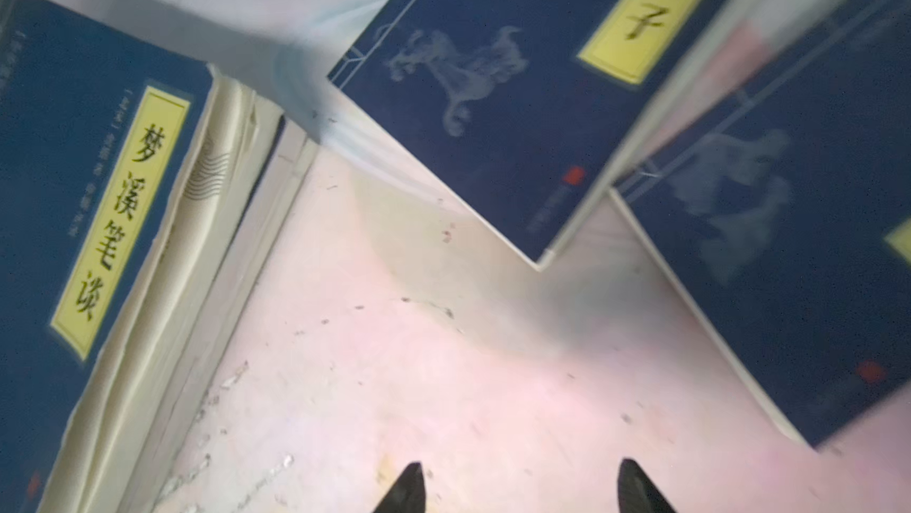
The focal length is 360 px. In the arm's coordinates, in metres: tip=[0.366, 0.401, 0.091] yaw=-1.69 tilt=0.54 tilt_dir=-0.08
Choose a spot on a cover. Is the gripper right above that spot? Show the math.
Cover: at (512, 60)
Spot straight below the gripper: (511, 394)
Gap right in the image ≈ 0.000 m
Gap up in the image ≈ 0.145 m
Image right, in the arm's axes = (cos(yaw), sin(yaw)) = (cos(-1.69), sin(-1.69)) = (-0.119, -0.993)
Image up, in the arm's axes = (-sin(yaw), cos(yaw)) = (0.993, -0.119)
Move = gap right × image right + gap up × image up = 0.000 × (-0.119, -0.993) + 0.145 × (0.993, -0.119) = (0.144, -0.017) m
New position = tip + move = (0.366, 0.401) + (0.144, -0.017) = (0.510, 0.384) m
Length of the move = √(0.144² + (-0.017)²) = 0.145 m
Lined up (within 0.02 m)? 0.145 ≥ 0.02, so no
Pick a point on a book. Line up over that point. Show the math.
Book: at (820, 212)
Spot straight below the gripper: (511, 394)
Gap right in the image ≈ 0.135 m
Gap up in the image ≈ 0.079 m
Image right, in the arm's axes = (cos(yaw), sin(yaw)) = (cos(-1.69), sin(-1.69)) = (-0.119, -0.993)
Image up, in the arm's axes = (-sin(yaw), cos(yaw)) = (0.993, -0.119)
Move = gap right × image right + gap up × image up = 0.135 × (-0.119, -0.993) + 0.079 × (0.993, -0.119) = (0.062, -0.143) m
New position = tip + move = (0.366, 0.401) + (0.062, -0.143) = (0.428, 0.258) m
Length of the move = √(0.062² + (-0.143)²) = 0.156 m
Lined up already (within 0.02 m)? 0.156 ≥ 0.02, so no
